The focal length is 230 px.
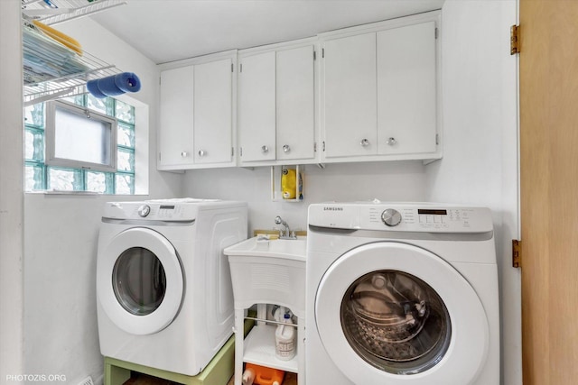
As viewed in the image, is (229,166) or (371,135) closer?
(371,135)

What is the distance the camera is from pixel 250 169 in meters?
2.00

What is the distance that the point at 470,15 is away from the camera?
108 cm

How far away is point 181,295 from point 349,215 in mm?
911

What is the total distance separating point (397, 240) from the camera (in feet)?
2.87

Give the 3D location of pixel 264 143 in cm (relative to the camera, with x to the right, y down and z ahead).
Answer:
(-18, -36, 170)

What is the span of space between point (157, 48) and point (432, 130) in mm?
1999

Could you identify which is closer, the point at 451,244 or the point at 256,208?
the point at 451,244

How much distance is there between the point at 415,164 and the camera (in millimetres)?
1706

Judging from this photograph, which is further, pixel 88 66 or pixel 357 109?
pixel 357 109

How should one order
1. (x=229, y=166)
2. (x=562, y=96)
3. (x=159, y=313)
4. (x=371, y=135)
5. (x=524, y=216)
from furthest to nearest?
(x=229, y=166), (x=371, y=135), (x=159, y=313), (x=524, y=216), (x=562, y=96)

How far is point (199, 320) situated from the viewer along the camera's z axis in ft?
3.98

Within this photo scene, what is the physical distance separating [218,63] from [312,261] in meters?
1.65

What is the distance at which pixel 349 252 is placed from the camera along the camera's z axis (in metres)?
0.91

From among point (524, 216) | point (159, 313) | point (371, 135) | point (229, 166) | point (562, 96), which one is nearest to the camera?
point (562, 96)

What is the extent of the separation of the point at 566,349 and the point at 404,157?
104cm

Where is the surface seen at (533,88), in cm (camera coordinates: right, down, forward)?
(81, -34, 76)

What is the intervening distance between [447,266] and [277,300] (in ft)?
2.96

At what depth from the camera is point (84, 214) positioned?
1355mm

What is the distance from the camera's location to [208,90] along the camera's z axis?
5.90 ft

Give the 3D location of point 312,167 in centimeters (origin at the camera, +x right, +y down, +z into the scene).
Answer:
(19, -21, 188)

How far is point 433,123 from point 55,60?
1758mm

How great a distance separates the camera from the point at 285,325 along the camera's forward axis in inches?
59.8
